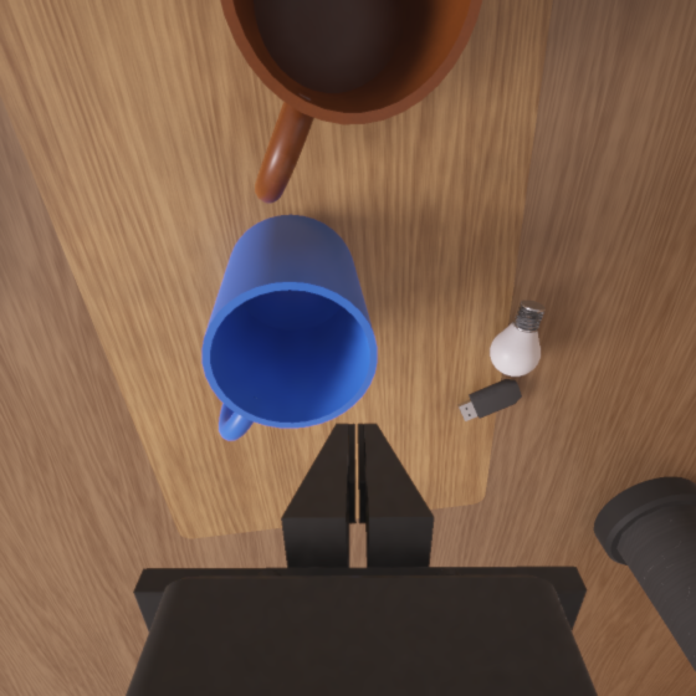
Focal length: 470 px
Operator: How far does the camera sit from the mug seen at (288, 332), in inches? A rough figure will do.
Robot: 10
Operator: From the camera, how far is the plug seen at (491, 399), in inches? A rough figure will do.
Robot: 12
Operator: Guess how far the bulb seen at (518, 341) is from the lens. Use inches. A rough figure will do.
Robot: 10
